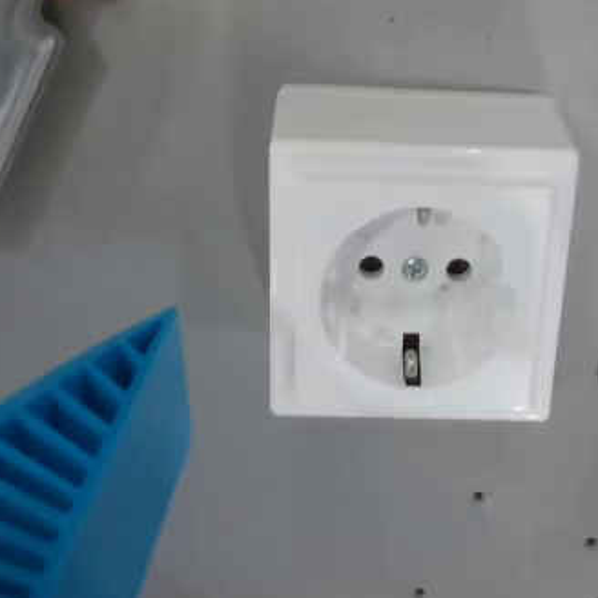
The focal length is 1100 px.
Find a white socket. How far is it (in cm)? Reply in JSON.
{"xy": [420, 216], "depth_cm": 22.5}
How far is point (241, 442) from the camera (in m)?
0.295
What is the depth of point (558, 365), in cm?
29.1
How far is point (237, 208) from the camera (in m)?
0.268
